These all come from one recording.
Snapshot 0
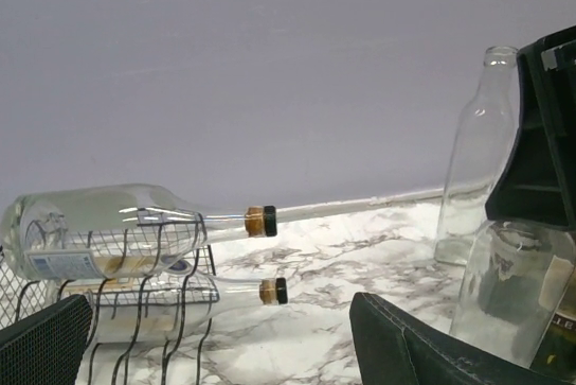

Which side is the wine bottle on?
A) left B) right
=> A
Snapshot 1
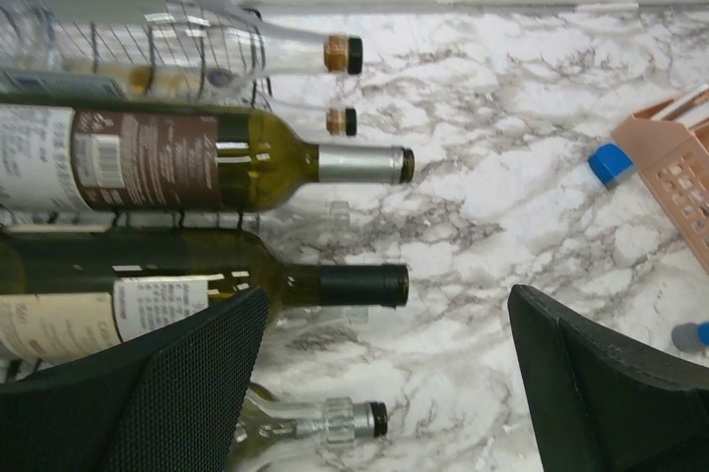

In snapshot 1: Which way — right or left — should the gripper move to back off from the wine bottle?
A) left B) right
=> B
